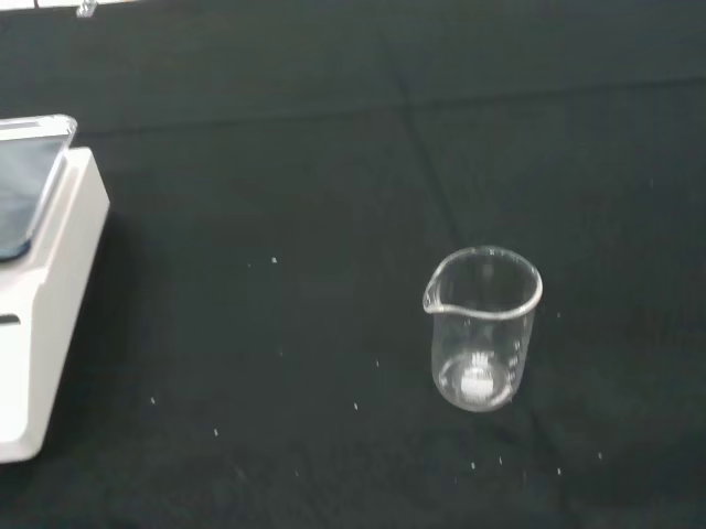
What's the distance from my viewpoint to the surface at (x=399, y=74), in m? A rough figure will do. I'd estimate 0.67 m.
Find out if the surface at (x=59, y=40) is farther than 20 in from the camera Yes.
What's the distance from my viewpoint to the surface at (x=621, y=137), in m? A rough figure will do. It's about 0.57 m away.
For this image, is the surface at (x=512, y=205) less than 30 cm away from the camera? No.
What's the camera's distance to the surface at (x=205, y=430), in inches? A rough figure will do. The camera is 14 in from the surface at (x=205, y=430).
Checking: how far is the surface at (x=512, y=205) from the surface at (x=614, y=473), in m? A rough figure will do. The distance is about 0.22 m.
